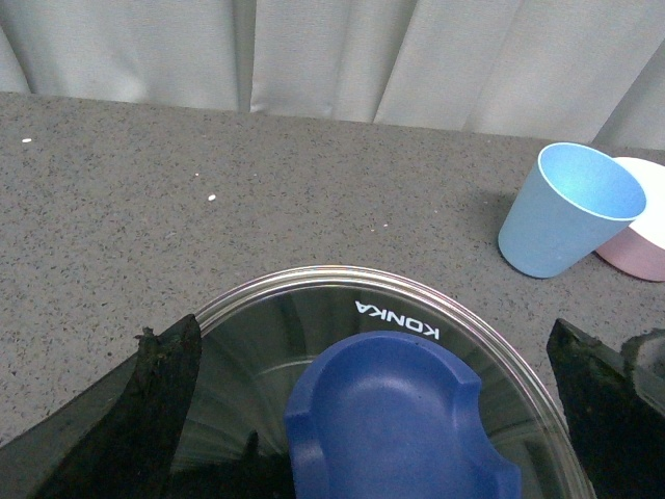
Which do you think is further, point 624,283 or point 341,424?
point 624,283

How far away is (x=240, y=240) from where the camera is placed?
0.303 m

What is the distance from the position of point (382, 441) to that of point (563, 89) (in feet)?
1.398

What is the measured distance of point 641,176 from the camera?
38.6cm

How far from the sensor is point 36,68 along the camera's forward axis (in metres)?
0.362

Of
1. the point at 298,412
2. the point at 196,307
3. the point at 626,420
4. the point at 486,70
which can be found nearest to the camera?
the point at 626,420

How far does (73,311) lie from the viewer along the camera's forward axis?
0.813 feet

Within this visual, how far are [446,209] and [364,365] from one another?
27.2 centimetres

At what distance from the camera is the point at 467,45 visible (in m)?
0.356

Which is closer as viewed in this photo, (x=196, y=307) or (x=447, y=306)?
(x=447, y=306)

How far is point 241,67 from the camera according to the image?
37.0cm

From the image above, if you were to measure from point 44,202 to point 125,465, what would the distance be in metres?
0.293

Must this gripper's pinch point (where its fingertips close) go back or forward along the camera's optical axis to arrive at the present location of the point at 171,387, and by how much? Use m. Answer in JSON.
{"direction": "back", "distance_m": 0.019}

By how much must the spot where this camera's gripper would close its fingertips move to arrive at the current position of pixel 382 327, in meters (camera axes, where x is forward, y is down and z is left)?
(0.071, 0.011, -0.011)

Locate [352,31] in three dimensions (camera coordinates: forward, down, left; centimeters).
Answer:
(35.3, -19.3, -1.8)

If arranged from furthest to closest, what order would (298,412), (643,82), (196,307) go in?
(643,82), (196,307), (298,412)

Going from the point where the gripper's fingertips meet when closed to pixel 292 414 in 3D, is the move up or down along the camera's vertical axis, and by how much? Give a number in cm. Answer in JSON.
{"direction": "down", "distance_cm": 2.0}

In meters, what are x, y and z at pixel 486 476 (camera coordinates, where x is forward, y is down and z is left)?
(0.099, 0.053, -0.037)

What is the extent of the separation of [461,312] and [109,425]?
0.141m

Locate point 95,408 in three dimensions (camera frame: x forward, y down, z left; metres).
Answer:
(0.068, 0.025, 0.039)

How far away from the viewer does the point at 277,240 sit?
30.8 centimetres

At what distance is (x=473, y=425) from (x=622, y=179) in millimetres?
274

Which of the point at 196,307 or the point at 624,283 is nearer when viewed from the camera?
the point at 196,307

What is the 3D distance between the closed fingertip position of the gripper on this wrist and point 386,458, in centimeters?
3.3

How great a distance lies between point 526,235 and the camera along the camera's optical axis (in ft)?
0.988

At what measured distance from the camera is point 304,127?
39.9 cm

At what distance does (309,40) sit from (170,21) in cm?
11.0
